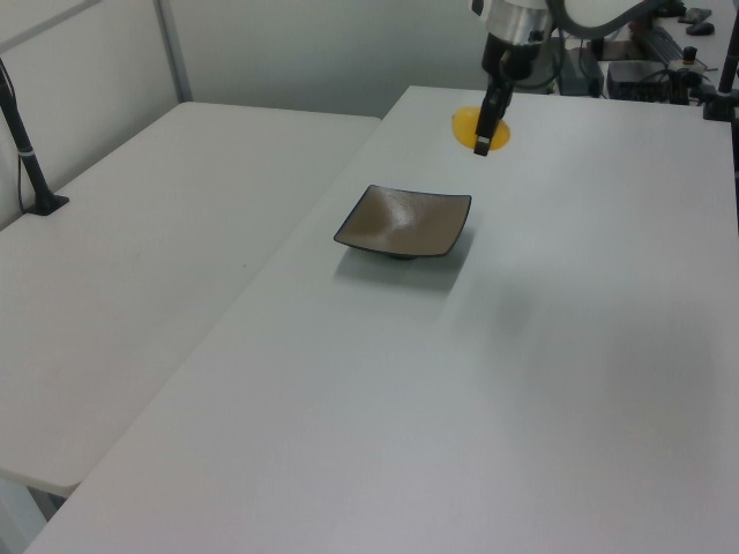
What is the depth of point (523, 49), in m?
0.970
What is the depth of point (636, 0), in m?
0.798
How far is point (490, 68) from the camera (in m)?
0.993
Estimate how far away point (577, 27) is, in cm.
83.2
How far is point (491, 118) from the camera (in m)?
1.001
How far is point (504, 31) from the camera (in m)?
0.946
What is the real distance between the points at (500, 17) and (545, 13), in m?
0.058
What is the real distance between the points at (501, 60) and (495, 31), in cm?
4.0
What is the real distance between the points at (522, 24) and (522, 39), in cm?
2.0
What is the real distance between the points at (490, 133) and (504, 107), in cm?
4.4
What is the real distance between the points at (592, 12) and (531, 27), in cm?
13.4
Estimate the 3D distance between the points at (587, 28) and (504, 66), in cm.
16.6
